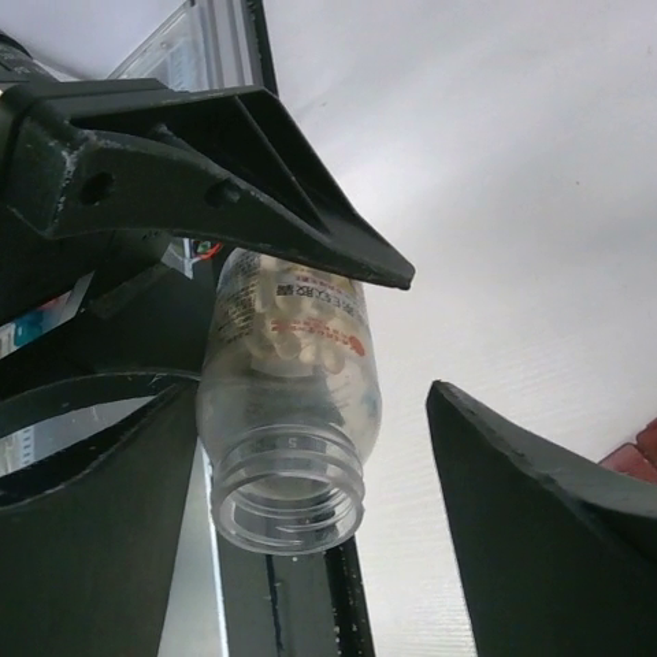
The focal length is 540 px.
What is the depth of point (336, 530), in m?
0.129
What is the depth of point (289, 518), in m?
0.127
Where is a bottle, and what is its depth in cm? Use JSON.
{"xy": [289, 400], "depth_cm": 12.9}
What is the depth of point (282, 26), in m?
0.564
